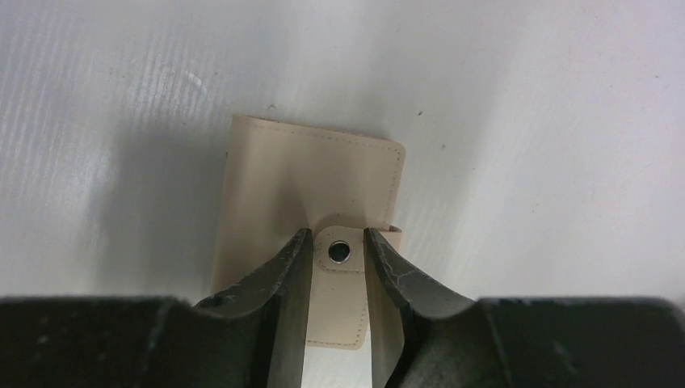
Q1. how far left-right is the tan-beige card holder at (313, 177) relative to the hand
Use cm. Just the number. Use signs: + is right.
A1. -1.0

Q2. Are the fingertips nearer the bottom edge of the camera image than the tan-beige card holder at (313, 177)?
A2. yes

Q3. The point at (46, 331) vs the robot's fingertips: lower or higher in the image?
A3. lower

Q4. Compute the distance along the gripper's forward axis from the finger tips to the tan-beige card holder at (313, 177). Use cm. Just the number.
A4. 1.8

